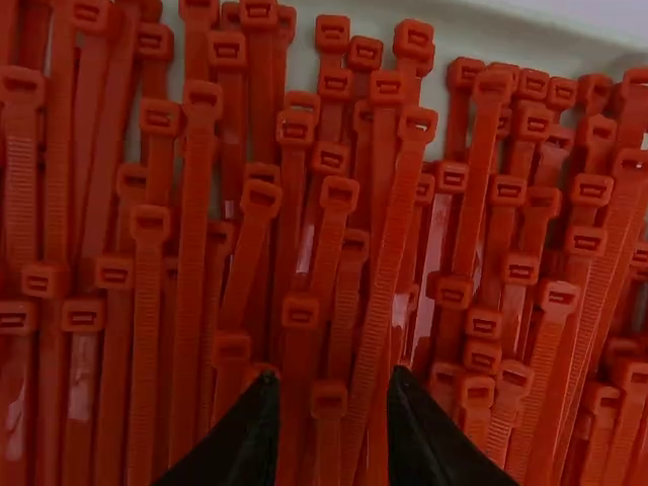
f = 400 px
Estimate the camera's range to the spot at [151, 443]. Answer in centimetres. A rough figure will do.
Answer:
10 cm
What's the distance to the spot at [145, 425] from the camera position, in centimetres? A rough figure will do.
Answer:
10 cm
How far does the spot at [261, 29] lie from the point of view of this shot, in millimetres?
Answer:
97 mm
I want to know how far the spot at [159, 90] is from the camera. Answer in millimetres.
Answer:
100 mm
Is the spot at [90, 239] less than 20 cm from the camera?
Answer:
yes
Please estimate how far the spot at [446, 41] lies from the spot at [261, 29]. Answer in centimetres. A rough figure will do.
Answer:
5 cm
